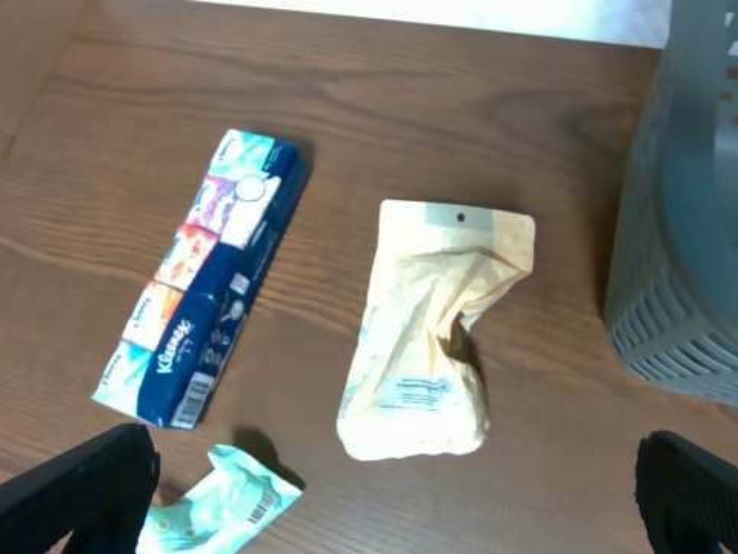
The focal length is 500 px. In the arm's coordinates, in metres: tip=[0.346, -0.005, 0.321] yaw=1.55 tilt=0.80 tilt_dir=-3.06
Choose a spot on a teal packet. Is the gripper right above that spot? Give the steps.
Teal packet: pixel (243, 494)
Spot straight below the gripper: (435, 455)
Offset right in the picture ≈ -0.146 m
Offset up in the picture ≈ -0.030 m
Picture right, in the arm's axes = (cos(yaw), sin(yaw)) = (cos(1.55), sin(1.55)) = (0.021, 1.000)
Picture up, in the arm's axes = (-sin(yaw), cos(yaw)) = (-1.000, 0.021)
Move = offset right × picture right + offset up × picture up = -0.146 × (0.021, 1.000) + (-0.030) × (-1.000, 0.021) = (0.027, -0.147) m
New position = tip + move = (0.346, -0.005) + (0.027, -0.147) = (0.373, -0.152) m
Distance to move = √(0.027² + (-0.147)²) = 0.149 m
Lined up (within 0.02 m)? 0.149 ≥ 0.02, so no
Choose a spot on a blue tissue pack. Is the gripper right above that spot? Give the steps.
Blue tissue pack: pixel (165, 368)
Spot straight below the gripper: (435, 455)
Offset right in the picture ≈ -0.213 m
Offset up in the picture ≈ 0.063 m
Picture right, in the arm's axes = (cos(yaw), sin(yaw)) = (cos(1.55), sin(1.55)) = (0.021, 1.000)
Picture up, in the arm's axes = (-sin(yaw), cos(yaw)) = (-1.000, 0.021)
Move = offset right × picture right + offset up × picture up = -0.213 × (0.021, 1.000) + 0.063 × (-1.000, 0.021) = (-0.067, -0.212) m
New position = tip + move = (0.346, -0.005) + (-0.067, -0.212) = (0.279, -0.217) m
Distance to move = √((-0.067)² + (-0.212)²) = 0.222 m
Lined up (within 0.02 m)? 0.222 ≥ 0.02, so no
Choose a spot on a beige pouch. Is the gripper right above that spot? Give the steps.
Beige pouch: pixel (455, 248)
Spot straight below the gripper: (435, 455)
Offset right in the picture ≈ 0.020 m
Offset up in the picture ≈ 0.168 m
Picture right, in the arm's axes = (cos(yaw), sin(yaw)) = (cos(1.55), sin(1.55)) = (0.021, 1.000)
Picture up, in the arm's axes = (-sin(yaw), cos(yaw)) = (-1.000, 0.021)
Move = offset right × picture right + offset up × picture up = 0.020 × (0.021, 1.000) + 0.168 × (-1.000, 0.021) = (-0.168, 0.024) m
New position = tip + move = (0.346, -0.005) + (-0.168, 0.024) = (0.178, 0.019) m
Distance to move = √((-0.168)² + 0.024²) = 0.170 m
Lined up (within 0.02 m)? 0.170 ≥ 0.02, so no
